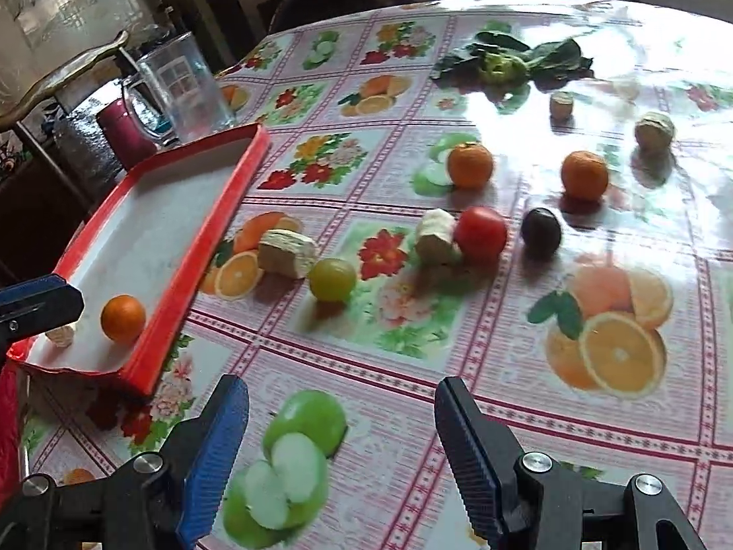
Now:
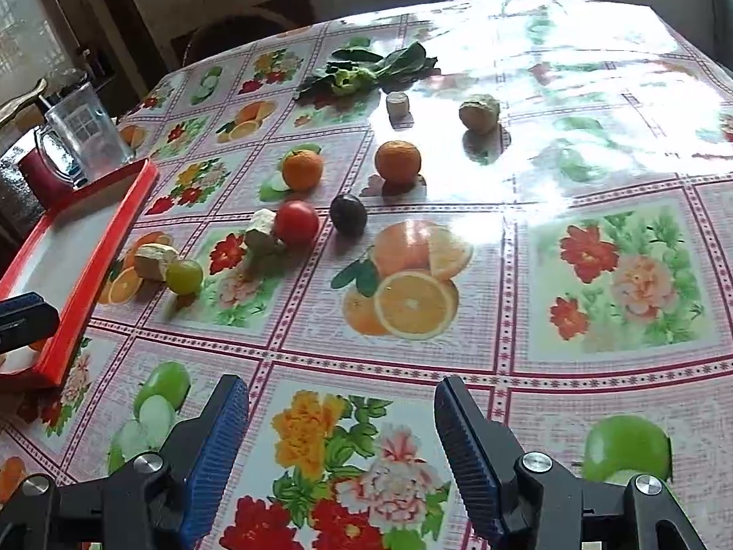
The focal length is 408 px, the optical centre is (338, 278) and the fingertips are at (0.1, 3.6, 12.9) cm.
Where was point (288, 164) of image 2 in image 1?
[456, 156]
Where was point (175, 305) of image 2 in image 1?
[315, 313]
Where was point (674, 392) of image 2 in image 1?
out of view
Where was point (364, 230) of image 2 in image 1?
[556, 253]
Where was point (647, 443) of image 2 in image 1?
out of view
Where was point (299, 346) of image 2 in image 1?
[495, 392]
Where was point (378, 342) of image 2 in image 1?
[588, 397]
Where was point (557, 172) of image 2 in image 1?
out of view
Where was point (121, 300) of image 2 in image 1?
[234, 293]
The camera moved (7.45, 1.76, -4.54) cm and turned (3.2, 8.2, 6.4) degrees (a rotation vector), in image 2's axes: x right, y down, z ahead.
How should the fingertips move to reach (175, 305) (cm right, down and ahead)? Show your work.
Match in image 1: (315, 313)
Lens distortion: too large to triangulate
Depth ~ 28.1 cm
Right of the camera ~ -11.9 cm
Down from the camera ~ 2.0 cm
From the fingertips = (right, down, depth) - fingertips = (-11.9, 2.0, 28.1) - (0.1, 3.6, 12.9) = (-12.0, -1.6, 15.2) cm
If I closed now, would that point be between the fingertips? no
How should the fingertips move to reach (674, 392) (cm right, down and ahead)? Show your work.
Match in image 1: out of view, so can't triangulate
Depth ~ 12.6 cm
Right of the camera ~ 14.5 cm
Down from the camera ~ 4.9 cm
From the fingertips = (right, down, depth) - fingertips = (14.5, 4.9, 12.6) - (0.1, 3.6, 12.9) = (14.4, 1.3, -0.3) cm
If I closed now, would that point be between the fingertips? no
